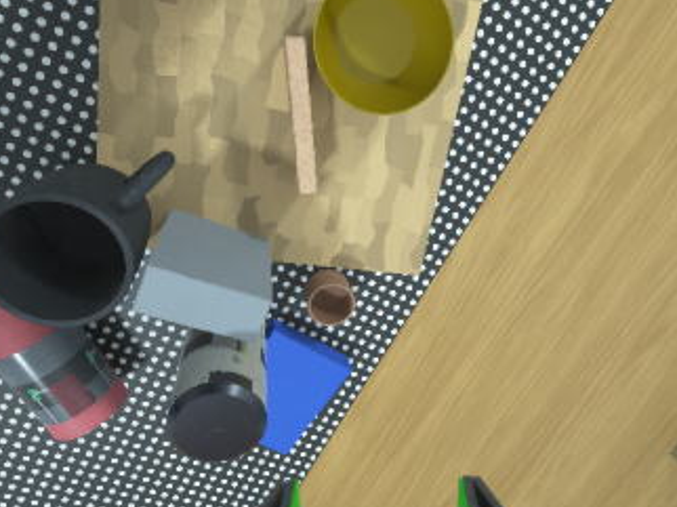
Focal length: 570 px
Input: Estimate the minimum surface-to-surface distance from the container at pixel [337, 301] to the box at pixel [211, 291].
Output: Approx. 4cm.
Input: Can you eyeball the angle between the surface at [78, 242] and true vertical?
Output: Approx. 90 deg.
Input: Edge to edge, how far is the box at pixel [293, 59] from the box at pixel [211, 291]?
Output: Approx. 5cm.
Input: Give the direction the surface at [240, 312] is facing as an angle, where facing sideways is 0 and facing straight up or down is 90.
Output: Approx. 90 deg.
